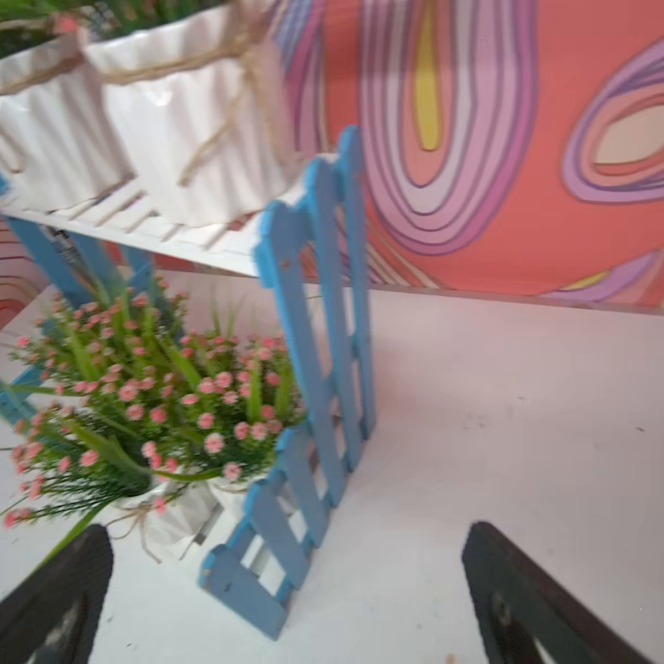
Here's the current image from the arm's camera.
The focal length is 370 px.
Compared with the jaws, the white pot @ [67, 157] is off to the left.
In the pointing direction, the distance still to close between the jaws and the white pot @ [67, 157] is 20 centimeters.
In the tool frame, the up-or-down offset from the tool line to the white pot @ [67, 157] is 7 centimeters up.
